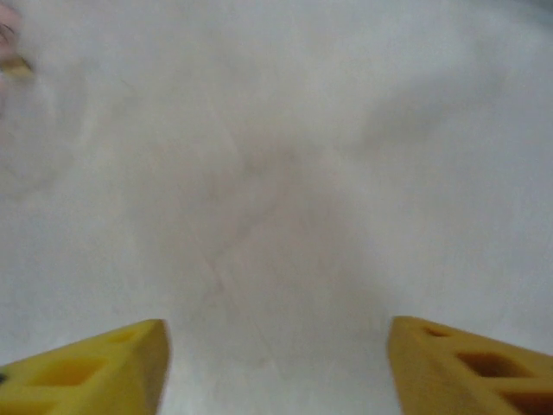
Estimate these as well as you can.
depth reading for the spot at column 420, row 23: 199 mm
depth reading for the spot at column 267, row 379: 204 mm
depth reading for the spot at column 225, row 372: 216 mm
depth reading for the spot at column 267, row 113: 233 mm
